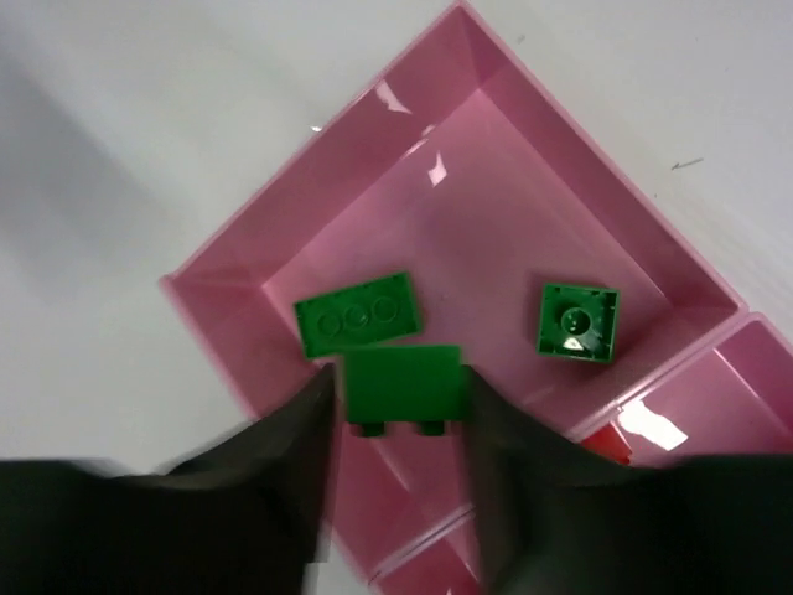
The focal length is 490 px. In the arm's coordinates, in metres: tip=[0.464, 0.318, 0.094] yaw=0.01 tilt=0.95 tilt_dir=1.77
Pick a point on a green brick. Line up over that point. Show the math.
Green brick: pixel (405, 383)
Spot straight below the gripper: (396, 374)
Gap right in the image ≈ 0.008 m
Gap up in the image ≈ -0.001 m
Image right, in the arm's axes = (cos(yaw), sin(yaw)) = (cos(0.01), sin(0.01)) = (1.000, 0.010)
Image up, in the arm's axes = (-sin(yaw), cos(yaw)) = (-0.010, 1.000)
Move = gap right × image right + gap up × image up = 0.008 × (1.000, 0.010) + (-0.001) × (-0.010, 1.000) = (0.008, -0.001) m
Goal = tip + move = (0.464, 0.318) + (0.008, -0.001) = (0.472, 0.317) m
Length of the move = √(0.008² + (-0.001)²) = 0.008 m
Lined up before moving (within 0.02 m)? 0.008 < 0.02, so yes
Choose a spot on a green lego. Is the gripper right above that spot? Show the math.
Green lego: pixel (376, 310)
Spot straight below the gripper: (396, 374)
Gap right in the image ≈ -0.036 m
Gap up in the image ≈ 0.024 m
Image right, in the arm's axes = (cos(yaw), sin(yaw)) = (cos(0.01), sin(0.01)) = (1.000, 0.010)
Image up, in the arm's axes = (-sin(yaw), cos(yaw)) = (-0.010, 1.000)
Move = gap right × image right + gap up × image up = -0.036 × (1.000, 0.010) + 0.024 × (-0.010, 1.000) = (-0.036, 0.024) m
Goal = tip + move = (0.464, 0.318) + (-0.036, 0.024) = (0.428, 0.342) m
Length of the move = √((-0.036)² + 0.024²) = 0.043 m
Lined up (within 0.02 m)? 0.043 ≥ 0.02, so no
